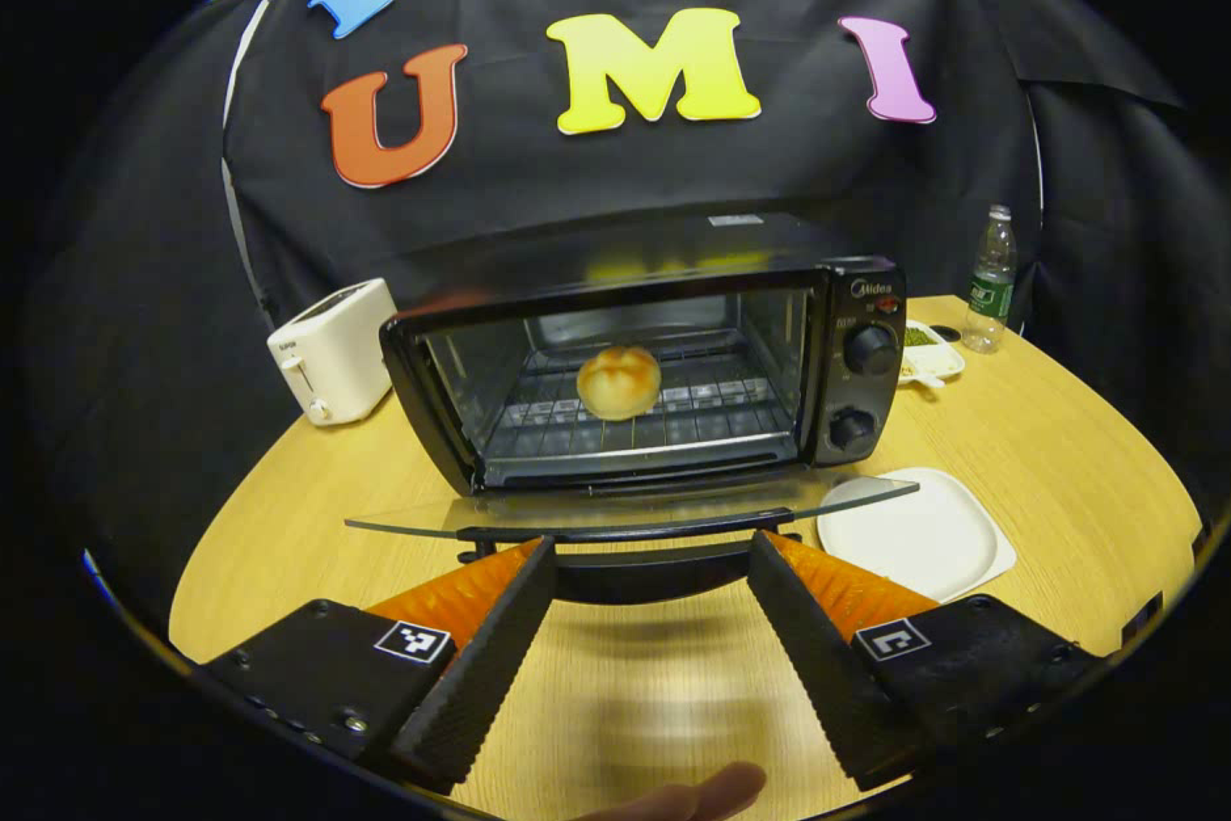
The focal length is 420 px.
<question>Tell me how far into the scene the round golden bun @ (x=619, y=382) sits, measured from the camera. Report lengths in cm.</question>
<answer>31.1</answer>
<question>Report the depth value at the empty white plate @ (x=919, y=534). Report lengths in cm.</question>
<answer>22.9</answer>
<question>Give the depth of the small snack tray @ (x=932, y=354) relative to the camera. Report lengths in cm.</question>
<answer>40.7</answer>
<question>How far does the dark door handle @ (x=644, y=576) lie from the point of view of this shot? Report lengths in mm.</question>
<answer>133</answer>
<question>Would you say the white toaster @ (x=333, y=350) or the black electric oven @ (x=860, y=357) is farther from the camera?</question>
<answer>white toaster</answer>
